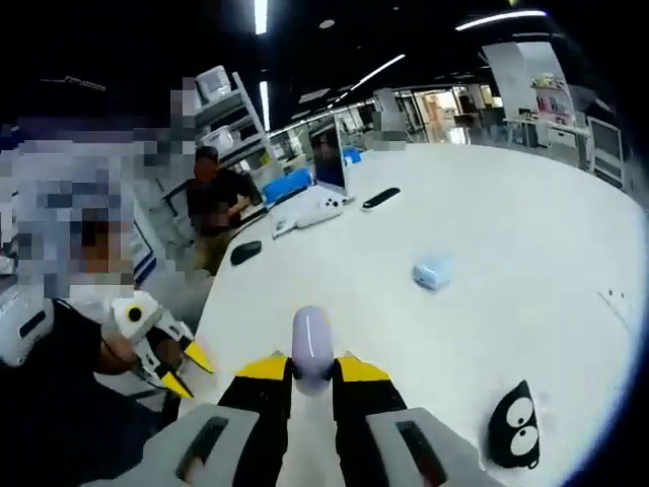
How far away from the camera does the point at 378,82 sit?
3.990 m

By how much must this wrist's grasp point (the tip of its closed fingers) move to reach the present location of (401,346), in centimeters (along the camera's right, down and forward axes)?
(7.6, 3.7, 6.8)

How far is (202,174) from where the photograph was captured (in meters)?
1.217

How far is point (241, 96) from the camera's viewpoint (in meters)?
1.557

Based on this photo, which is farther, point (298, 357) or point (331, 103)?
point (331, 103)

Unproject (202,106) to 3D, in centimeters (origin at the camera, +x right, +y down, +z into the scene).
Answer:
(-118.7, -156.7, 157.7)

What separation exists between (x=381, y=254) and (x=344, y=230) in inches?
5.60

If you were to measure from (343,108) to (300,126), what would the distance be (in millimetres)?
1285

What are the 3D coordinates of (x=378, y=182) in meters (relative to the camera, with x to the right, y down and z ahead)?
(0.209, -0.252, 0.670)

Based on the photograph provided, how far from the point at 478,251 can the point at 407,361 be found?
0.194 meters

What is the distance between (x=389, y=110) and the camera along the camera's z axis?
4.348 metres

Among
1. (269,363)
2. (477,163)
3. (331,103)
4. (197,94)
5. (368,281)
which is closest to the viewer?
(269,363)

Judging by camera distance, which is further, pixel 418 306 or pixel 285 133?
pixel 285 133

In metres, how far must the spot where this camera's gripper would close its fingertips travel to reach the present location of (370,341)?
0.108

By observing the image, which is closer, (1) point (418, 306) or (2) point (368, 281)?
(1) point (418, 306)

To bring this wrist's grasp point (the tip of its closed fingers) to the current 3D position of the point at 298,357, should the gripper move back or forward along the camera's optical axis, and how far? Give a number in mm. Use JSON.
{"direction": "back", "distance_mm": 30}

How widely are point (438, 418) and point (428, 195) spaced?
0.467 meters

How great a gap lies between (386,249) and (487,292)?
185mm

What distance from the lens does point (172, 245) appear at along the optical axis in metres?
2.053

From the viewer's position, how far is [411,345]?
0.626 ft

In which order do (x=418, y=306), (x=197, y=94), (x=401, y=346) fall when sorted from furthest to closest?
(x=197, y=94), (x=418, y=306), (x=401, y=346)

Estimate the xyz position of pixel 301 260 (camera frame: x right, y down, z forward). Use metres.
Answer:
(-0.030, 0.007, 0.432)

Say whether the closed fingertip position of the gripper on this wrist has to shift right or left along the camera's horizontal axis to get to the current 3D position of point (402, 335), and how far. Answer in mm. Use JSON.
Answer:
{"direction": "right", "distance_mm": 80}

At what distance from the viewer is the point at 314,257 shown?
419mm

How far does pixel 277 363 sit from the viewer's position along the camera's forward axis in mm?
91

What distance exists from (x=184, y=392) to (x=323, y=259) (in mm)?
320

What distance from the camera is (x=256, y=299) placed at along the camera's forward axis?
37.6cm
